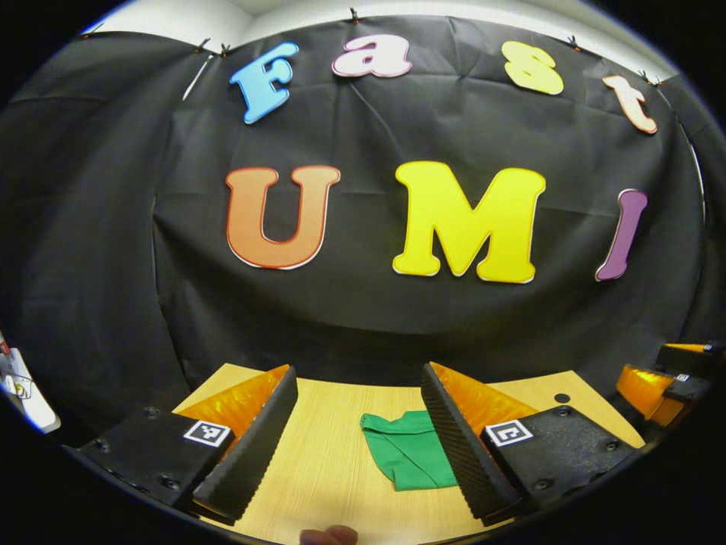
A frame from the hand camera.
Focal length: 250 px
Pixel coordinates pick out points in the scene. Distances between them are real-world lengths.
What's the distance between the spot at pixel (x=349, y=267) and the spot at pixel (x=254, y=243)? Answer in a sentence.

distance from the spot at pixel (x=349, y=267) to the spot at pixel (x=254, y=243) is roughly 21.1 centimetres

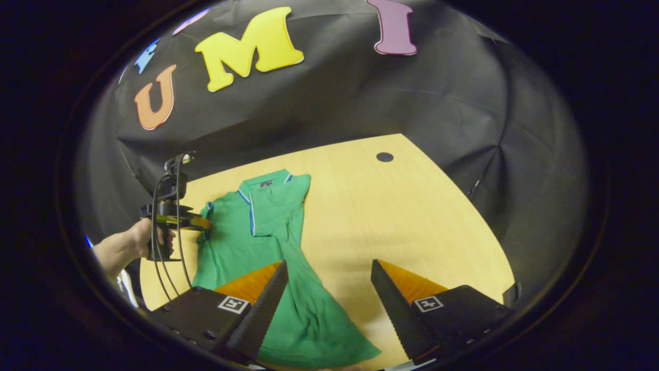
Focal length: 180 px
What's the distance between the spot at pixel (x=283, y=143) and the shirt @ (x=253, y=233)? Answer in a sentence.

distance from the spot at pixel (x=283, y=143) to the shirt @ (x=253, y=233) is roughly 39.1 centimetres

